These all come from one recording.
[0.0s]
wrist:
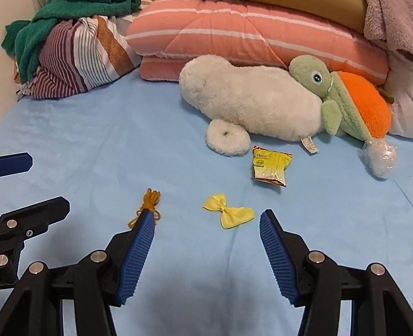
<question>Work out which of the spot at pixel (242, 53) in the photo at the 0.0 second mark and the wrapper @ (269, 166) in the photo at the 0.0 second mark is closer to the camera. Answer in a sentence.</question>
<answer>The wrapper @ (269, 166) in the photo at the 0.0 second mark sits closer.</answer>
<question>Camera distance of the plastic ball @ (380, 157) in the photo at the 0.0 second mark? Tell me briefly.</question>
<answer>Looks like 29.3 cm.</answer>
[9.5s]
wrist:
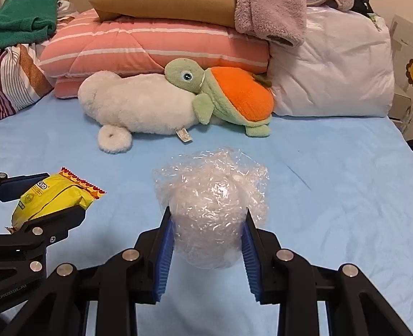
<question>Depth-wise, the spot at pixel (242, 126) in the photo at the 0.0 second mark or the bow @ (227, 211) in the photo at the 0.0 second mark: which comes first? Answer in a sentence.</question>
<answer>I'd say the bow @ (227, 211) in the photo at the 0.0 second mark.</answer>
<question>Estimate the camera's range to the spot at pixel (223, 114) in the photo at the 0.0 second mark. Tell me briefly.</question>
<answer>37.8 cm or so.</answer>
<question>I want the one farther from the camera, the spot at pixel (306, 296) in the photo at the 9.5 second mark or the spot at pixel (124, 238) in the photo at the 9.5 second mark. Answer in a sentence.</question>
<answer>The spot at pixel (124, 238) in the photo at the 9.5 second mark is further away.</answer>
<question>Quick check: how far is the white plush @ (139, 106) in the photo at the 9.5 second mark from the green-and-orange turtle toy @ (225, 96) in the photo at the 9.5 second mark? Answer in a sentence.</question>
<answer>That's roughly 17.2 cm.</answer>
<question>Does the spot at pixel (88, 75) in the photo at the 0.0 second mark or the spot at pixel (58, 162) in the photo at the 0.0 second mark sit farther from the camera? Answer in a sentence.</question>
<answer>I'd go with the spot at pixel (88, 75) in the photo at the 0.0 second mark.</answer>
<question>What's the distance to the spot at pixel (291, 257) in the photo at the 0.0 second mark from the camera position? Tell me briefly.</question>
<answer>Somewhere near 8.3 cm.</answer>
